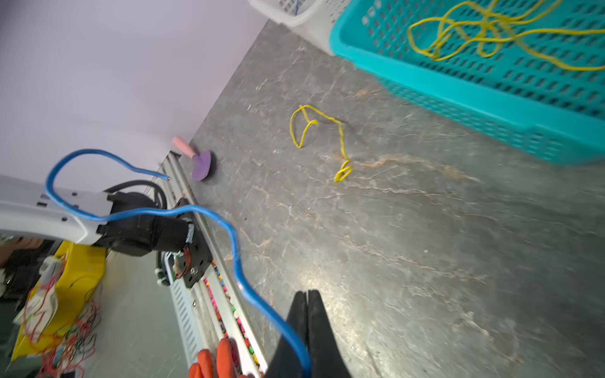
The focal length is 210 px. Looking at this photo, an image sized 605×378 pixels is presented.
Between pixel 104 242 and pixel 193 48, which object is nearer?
pixel 104 242

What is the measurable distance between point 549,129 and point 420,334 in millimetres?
177

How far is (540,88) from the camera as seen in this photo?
0.199 m

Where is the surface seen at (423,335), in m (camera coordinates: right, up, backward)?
(0.106, -0.130, -0.192)

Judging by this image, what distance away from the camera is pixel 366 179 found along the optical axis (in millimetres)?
269

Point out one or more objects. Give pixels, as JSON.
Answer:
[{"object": "blue cable", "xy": [235, 249]}]

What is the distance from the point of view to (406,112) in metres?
0.269

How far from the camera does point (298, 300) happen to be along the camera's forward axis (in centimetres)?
8.3

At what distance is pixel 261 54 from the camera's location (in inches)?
20.86

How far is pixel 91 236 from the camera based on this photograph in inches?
11.40

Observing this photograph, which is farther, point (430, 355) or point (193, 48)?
point (193, 48)

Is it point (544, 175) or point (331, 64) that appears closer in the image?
point (544, 175)

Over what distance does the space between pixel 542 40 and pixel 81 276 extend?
38.78 inches

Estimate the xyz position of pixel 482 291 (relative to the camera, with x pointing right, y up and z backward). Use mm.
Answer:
(149, -87, -179)

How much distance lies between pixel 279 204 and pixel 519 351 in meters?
0.282

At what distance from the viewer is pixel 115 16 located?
0.443m

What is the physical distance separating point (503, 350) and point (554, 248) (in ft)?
0.275

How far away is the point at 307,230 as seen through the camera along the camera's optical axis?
29.3cm
